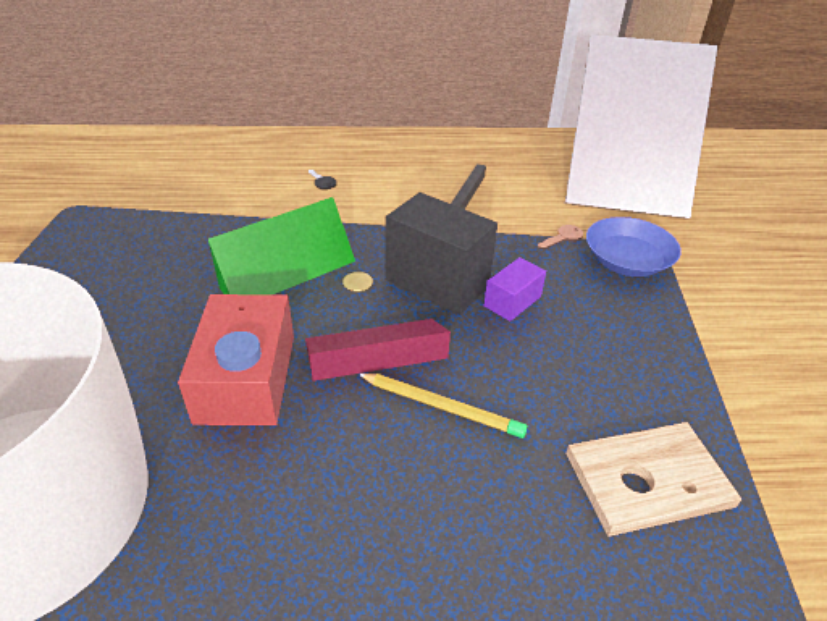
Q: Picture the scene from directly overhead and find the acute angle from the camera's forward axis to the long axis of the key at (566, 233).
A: 62°
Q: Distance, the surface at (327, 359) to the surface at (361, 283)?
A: 10.9 cm
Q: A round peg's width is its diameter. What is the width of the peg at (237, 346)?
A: 2.8 cm
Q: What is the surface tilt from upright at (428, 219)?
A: 90°
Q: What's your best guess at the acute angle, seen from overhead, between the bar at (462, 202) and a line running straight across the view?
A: 69°
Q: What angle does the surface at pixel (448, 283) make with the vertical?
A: 0°
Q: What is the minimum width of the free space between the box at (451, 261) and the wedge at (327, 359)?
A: 1.7 cm
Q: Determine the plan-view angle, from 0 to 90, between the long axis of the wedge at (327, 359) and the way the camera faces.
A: 74°
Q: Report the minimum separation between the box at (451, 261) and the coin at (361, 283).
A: 1.1 cm
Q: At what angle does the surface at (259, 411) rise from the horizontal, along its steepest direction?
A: 90°
